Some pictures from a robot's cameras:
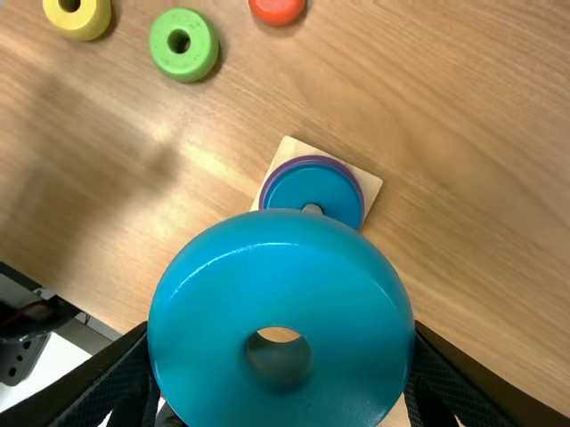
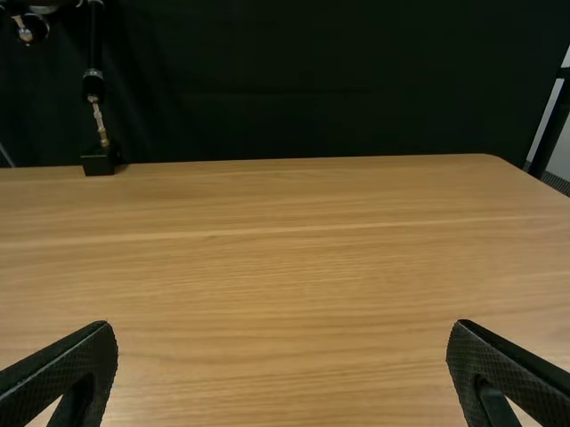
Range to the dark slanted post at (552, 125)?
74.9cm
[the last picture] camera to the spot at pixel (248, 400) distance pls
23.8cm
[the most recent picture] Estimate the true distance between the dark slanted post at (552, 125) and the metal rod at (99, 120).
91.5cm
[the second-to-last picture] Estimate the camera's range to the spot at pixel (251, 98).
27.9cm
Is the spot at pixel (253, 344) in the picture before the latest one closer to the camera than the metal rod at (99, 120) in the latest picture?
Yes
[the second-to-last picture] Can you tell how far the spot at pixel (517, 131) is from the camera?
27.0cm
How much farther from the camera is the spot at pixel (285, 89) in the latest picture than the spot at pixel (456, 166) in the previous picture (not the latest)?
38.1cm
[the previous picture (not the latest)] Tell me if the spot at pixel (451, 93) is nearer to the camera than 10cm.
No
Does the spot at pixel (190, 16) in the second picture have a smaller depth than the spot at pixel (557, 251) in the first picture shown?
No
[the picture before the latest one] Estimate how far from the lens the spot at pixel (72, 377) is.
6.2cm
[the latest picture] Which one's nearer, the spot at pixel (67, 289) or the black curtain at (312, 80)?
The spot at pixel (67, 289)
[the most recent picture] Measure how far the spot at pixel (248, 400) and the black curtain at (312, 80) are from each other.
57.3cm
